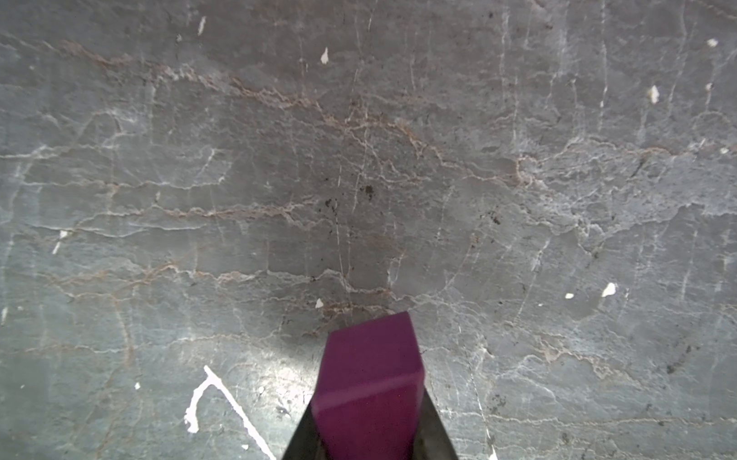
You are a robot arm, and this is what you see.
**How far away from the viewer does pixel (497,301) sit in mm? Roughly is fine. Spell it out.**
one hundred fourteen millimetres

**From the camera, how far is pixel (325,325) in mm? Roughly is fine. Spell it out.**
one hundred ten millimetres

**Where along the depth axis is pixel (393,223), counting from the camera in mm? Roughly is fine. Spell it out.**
one hundred eight millimetres

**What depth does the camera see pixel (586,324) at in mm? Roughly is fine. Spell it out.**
one hundred eighteen millimetres

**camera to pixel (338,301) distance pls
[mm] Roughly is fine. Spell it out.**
one hundred ten millimetres

